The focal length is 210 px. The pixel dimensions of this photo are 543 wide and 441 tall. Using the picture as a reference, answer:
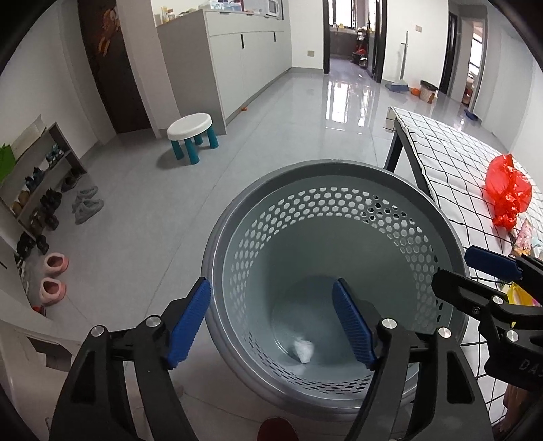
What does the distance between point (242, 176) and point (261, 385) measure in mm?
930

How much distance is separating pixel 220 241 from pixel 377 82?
324.4 centimetres

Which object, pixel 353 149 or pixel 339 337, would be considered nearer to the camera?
pixel 339 337

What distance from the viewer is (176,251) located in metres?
0.73

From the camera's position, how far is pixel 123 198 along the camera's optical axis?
37.53 inches

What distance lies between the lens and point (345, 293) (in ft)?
0.30

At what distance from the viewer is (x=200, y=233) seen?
2.543 feet

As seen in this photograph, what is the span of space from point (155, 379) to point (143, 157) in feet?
5.00

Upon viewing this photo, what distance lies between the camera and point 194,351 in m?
0.51

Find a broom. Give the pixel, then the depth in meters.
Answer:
(401, 83), 1.815 meters

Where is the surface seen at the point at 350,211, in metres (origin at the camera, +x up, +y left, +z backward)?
(0.022, -0.113, -0.282)

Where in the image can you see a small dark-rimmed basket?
(428, 89)

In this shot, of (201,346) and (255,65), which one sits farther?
(255,65)

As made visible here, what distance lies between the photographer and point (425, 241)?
205 millimetres

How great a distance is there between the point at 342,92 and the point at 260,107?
0.98 m

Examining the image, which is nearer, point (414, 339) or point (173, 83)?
point (414, 339)

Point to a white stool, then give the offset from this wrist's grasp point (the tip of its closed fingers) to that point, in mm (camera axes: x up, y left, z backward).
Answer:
[190,126], offset (555, 421, -800)

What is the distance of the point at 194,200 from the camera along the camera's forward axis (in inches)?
34.91

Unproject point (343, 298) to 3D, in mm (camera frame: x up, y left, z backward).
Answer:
(-35, -35, -92)

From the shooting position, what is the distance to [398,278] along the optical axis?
0.26m

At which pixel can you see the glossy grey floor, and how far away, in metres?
(305, 112), 1.390 metres
